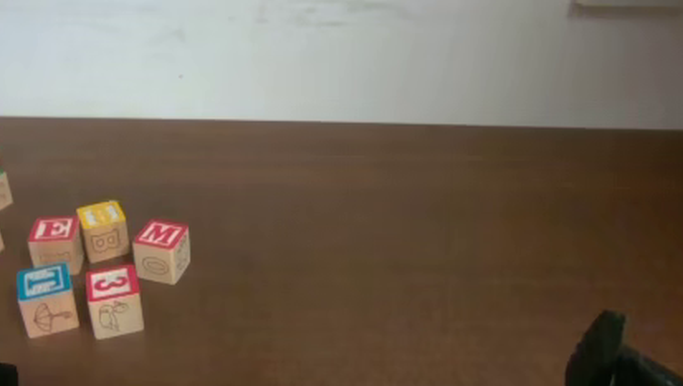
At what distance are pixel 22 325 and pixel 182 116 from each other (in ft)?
1.112

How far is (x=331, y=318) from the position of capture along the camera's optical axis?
0.352m

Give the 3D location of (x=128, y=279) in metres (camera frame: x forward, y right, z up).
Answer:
(0.315, -0.131, -0.053)

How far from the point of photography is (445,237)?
1.471ft

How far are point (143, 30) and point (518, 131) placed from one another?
0.442 metres

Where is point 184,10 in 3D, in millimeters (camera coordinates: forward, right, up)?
(545, -166, 192)

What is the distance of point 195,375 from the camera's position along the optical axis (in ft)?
0.979

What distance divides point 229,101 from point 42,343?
1.192 ft

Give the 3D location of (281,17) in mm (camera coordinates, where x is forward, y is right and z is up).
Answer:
(564, -64, 187)

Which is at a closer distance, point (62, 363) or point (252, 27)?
point (62, 363)

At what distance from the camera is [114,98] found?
582mm

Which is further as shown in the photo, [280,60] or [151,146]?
[280,60]

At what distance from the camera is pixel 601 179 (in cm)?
56.7

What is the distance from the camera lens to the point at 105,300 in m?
0.299

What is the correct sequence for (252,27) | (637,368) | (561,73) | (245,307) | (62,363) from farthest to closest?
1. (561,73)
2. (252,27)
3. (245,307)
4. (62,363)
5. (637,368)

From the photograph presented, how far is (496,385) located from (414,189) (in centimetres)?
22.4

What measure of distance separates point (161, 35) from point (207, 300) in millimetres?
332

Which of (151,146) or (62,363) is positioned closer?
(62,363)

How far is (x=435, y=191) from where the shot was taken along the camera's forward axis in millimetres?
514

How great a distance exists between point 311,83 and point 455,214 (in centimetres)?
23.0

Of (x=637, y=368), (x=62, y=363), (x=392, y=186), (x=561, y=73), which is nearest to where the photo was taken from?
(x=637, y=368)

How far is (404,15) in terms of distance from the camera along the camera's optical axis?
58.3 cm

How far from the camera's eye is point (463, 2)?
1.920ft
